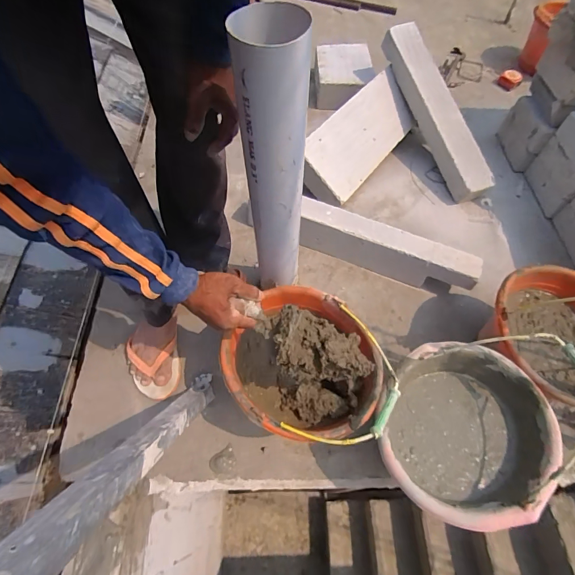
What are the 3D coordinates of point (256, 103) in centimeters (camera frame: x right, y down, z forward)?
(-3.5, -20.7, 40.7)

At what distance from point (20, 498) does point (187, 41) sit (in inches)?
53.04

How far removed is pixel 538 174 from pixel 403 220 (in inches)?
19.04

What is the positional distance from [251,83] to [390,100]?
98.8 centimetres

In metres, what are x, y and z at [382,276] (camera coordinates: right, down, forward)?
(0.248, -0.029, 0.947)

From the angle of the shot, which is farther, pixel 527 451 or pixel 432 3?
pixel 432 3

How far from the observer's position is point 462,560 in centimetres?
207.7

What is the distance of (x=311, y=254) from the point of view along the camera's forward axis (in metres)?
0.968

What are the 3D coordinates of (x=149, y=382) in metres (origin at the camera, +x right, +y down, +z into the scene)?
(-0.297, 0.203, 0.775)

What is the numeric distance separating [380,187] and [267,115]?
0.825 meters

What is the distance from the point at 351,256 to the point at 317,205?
0.163 metres

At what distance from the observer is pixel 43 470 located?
46.74 inches

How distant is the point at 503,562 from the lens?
6.233ft

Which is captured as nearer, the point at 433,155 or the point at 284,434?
the point at 284,434

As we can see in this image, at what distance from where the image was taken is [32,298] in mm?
1375

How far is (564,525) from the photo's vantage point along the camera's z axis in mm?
1814

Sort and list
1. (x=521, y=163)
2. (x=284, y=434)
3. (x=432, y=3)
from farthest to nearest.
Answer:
(x=432, y=3), (x=521, y=163), (x=284, y=434)

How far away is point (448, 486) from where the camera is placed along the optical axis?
60.9 centimetres

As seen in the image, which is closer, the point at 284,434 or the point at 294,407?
the point at 284,434

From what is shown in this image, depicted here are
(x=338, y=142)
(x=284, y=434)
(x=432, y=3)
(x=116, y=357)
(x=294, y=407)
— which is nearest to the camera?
(x=284, y=434)

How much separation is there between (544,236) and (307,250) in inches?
28.84

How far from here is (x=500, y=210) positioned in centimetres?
119.9

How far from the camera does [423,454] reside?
630mm
